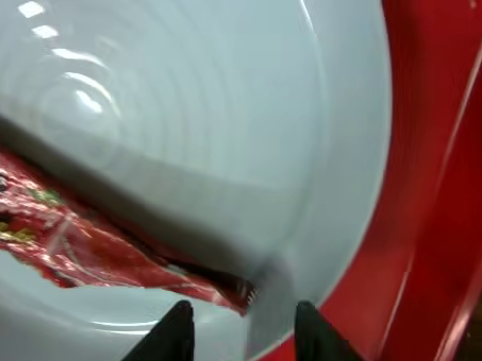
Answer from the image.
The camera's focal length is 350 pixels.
**Report fingertip-to-plate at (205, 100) range. I need it in centimeters.**
6.2

